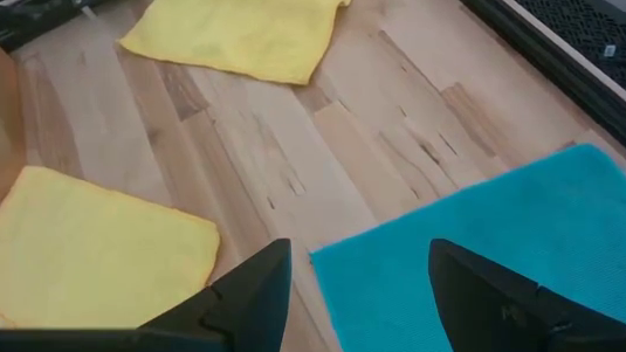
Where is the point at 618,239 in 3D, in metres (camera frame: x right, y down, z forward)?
(0.253, 0.052, 0.303)

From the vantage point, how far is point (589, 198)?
0.32m

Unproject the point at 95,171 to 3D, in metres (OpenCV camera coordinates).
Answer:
(-0.256, -0.005, 0.454)

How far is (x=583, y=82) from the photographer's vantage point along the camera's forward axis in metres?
0.36

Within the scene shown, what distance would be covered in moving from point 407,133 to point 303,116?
0.12 m

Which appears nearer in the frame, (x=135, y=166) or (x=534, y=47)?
(x=534, y=47)

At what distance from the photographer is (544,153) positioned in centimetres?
35.0

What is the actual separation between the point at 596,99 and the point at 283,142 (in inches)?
12.06

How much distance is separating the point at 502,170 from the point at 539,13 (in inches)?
22.13

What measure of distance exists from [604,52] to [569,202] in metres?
0.50

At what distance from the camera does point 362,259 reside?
34.2 cm

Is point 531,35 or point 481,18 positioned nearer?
point 531,35

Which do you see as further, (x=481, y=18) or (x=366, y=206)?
(x=481, y=18)

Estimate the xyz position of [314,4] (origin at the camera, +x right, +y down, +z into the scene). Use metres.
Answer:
(0.002, -0.218, 0.489)

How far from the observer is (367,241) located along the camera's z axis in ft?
1.14

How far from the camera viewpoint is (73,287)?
0.39 m

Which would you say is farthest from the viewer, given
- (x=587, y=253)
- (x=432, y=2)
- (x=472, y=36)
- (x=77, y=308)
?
(x=432, y=2)

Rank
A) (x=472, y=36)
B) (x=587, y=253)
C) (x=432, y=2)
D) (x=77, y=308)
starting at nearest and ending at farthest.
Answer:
(x=587, y=253) < (x=77, y=308) < (x=472, y=36) < (x=432, y=2)

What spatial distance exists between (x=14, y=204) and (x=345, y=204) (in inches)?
15.27

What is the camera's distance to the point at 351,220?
36.1 cm

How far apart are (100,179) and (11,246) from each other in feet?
0.38

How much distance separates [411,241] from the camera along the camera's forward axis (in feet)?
1.11

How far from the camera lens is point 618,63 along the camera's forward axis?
643 mm
